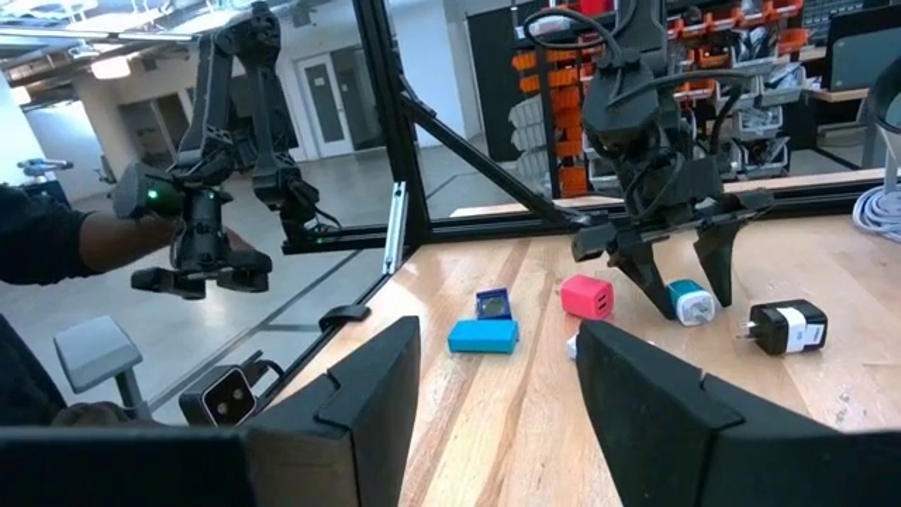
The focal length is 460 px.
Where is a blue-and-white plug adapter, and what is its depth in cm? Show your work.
Location: (693, 300)
Edge pixels: (686, 281), (701, 325)
Apparent span = sqrt((701 - 686)**2 + (325 - 281)**2) = 46 px
Real span ~ 4.1 cm
Distance from the camera = focal length * real span / apparent span = 460 * 4.1 / 46 = 41.0 cm
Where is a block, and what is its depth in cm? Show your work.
Location: (586, 293)
Edge pixels: (561, 297), (613, 297)
Apparent span = 613 - 561 = 52 px
Real span ~ 4.9 cm
Distance from the camera = focal length * real span / apparent span = 460 * 4.9 / 52 = 43.3 cm
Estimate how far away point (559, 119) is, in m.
2.54
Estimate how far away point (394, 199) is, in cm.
69.9
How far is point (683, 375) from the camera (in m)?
0.07
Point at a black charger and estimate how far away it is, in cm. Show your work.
Location: (786, 324)
Edge pixels: (781, 301), (788, 353)
Apparent span = sqrt((788 - 781)**2 + (353 - 301)**2) = 52 px
Real span ~ 3.9 cm
Distance from the camera = focal length * real span / apparent span = 460 * 3.9 / 52 = 34.5 cm
